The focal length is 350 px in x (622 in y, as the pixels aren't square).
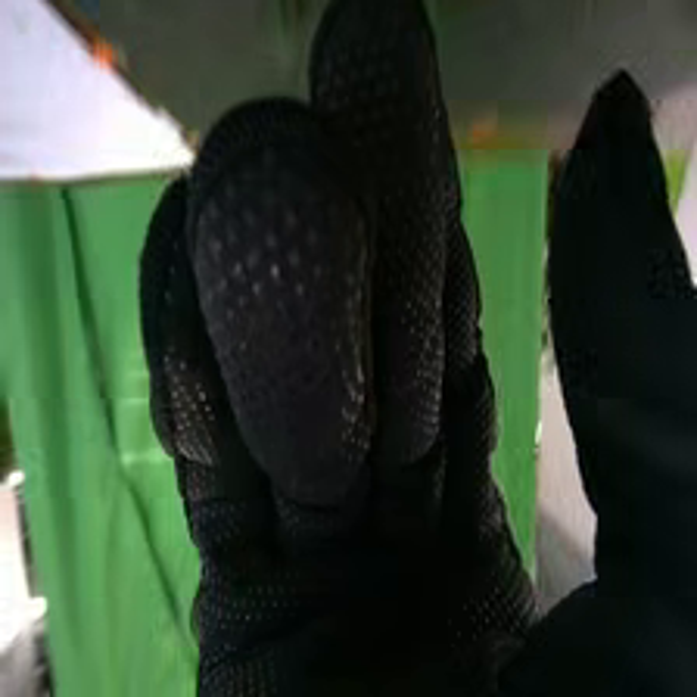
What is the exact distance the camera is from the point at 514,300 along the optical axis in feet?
4.360

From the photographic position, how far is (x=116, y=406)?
121.7 centimetres

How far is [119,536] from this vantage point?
1251 millimetres

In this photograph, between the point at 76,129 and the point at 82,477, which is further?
the point at 82,477

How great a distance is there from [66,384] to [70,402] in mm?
37

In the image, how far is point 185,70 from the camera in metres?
0.200

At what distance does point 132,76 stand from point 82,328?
123.9 centimetres

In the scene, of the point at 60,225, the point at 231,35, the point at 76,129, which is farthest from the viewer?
the point at 60,225

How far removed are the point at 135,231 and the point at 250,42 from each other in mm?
1232

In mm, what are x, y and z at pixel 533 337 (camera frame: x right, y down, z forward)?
(695, -19, 1340)

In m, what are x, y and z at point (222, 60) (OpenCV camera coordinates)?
(-0.073, -0.090, 0.196)

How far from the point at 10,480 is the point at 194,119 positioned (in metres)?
3.575

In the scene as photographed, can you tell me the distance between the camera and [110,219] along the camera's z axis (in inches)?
46.36

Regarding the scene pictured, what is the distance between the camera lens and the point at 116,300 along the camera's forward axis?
1.198 m

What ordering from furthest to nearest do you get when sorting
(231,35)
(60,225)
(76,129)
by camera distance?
(60,225), (76,129), (231,35)

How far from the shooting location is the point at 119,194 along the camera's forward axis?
117.9 centimetres

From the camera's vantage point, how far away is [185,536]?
4.323 feet

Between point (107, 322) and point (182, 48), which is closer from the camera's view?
point (182, 48)

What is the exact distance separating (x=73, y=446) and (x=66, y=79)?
1.316 metres

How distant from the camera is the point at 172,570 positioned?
131.8 cm

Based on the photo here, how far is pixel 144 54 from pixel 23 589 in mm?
3914

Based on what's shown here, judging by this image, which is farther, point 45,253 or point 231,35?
point 45,253

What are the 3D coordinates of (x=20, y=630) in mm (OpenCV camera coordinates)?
(-2680, 1289, 2828)
